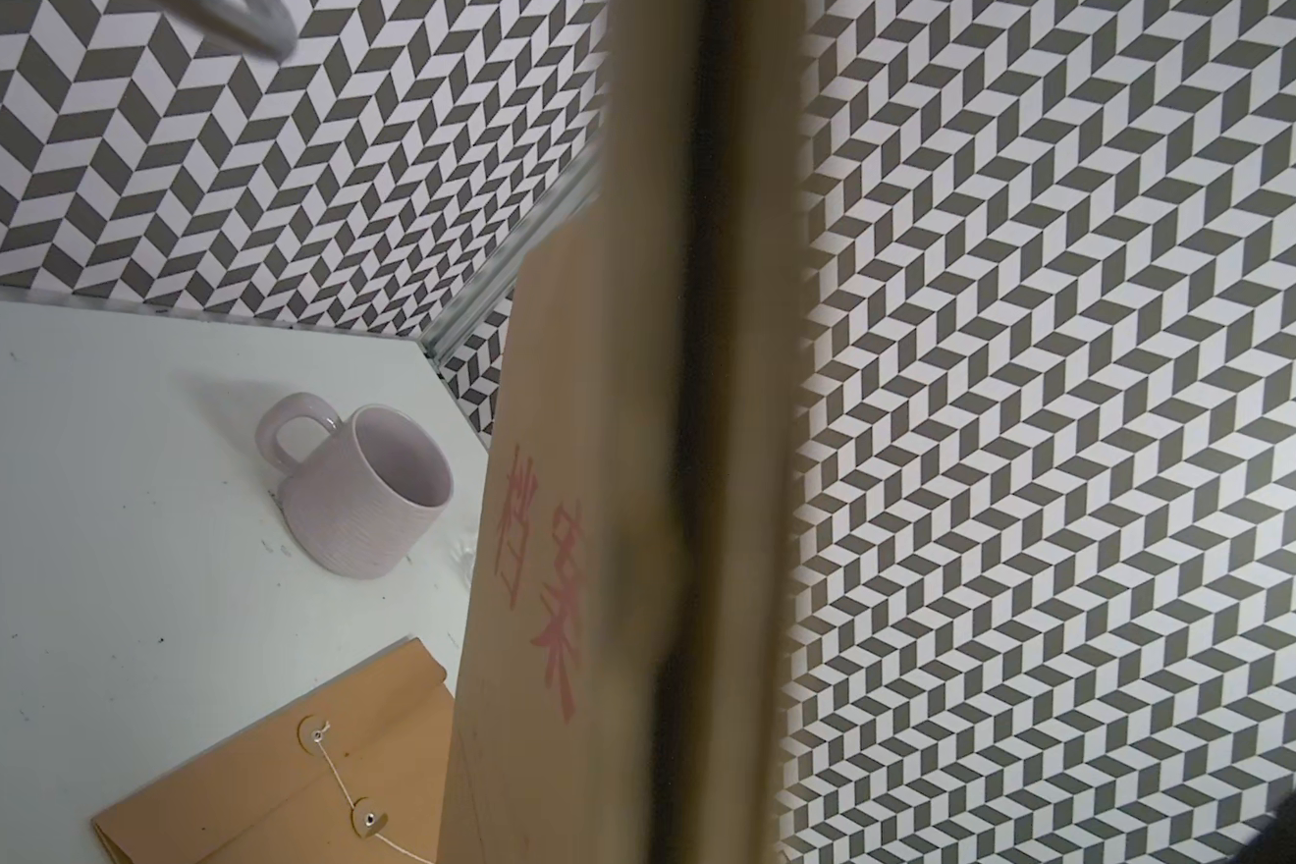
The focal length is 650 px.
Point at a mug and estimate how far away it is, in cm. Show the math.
Location: (368, 488)
Edges: (290, 530), (404, 415)
Apparent span = √((404 - 290)² + (530 - 415)²) = 162 px
True span ≈ 11.8 cm
Distance = focal length × true span / apparent span = 650 × 11.8 / 162 = 47.3 cm
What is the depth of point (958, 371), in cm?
62.0
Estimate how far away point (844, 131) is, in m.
0.619
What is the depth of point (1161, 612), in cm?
59.6
